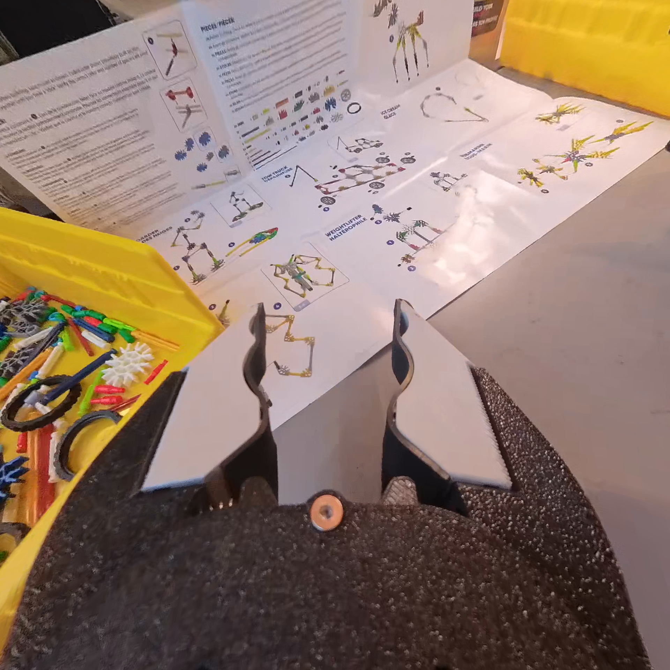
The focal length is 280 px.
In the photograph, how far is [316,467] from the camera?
0.548 ft

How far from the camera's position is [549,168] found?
28.7 cm

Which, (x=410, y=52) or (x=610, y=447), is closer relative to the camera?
(x=610, y=447)

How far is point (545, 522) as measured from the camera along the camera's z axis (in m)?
0.055

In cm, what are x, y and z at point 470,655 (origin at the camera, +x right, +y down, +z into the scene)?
(1.8, 4.3, 3.8)

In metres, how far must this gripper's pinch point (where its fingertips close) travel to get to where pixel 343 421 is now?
0.075

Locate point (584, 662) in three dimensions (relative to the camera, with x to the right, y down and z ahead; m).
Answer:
(0.033, 0.043, 0.037)

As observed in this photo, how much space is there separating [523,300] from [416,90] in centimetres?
36.9

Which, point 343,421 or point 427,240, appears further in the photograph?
point 427,240

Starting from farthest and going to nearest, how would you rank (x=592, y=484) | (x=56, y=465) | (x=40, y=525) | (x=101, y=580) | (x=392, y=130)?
(x=392, y=130), (x=56, y=465), (x=592, y=484), (x=40, y=525), (x=101, y=580)

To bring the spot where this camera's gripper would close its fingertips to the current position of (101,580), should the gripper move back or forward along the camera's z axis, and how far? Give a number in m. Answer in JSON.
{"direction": "back", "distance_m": 0.106}

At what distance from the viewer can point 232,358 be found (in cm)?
9.7

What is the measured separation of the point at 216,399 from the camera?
0.081 metres

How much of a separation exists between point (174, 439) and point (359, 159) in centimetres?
37.7

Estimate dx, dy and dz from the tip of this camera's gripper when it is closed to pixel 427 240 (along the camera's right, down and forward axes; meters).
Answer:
(0.085, -0.071, 0.104)

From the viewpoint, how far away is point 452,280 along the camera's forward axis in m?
0.228

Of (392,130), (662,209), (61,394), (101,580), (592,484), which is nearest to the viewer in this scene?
(101,580)

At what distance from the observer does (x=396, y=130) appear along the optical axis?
1.213ft

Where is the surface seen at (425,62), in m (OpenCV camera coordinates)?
(0.124, -0.374, 0.386)

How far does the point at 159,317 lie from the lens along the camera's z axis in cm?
19.1

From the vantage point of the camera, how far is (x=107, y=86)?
0.227 meters

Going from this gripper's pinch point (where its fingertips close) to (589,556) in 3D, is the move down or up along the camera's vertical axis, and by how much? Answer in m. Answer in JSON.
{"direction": "down", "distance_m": 0.054}

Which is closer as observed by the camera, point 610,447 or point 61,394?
point 610,447

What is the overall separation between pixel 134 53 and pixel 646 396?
17.05 inches

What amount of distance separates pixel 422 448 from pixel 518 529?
2.2cm

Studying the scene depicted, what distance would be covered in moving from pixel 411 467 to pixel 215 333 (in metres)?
0.140

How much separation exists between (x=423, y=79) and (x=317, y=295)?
389 millimetres
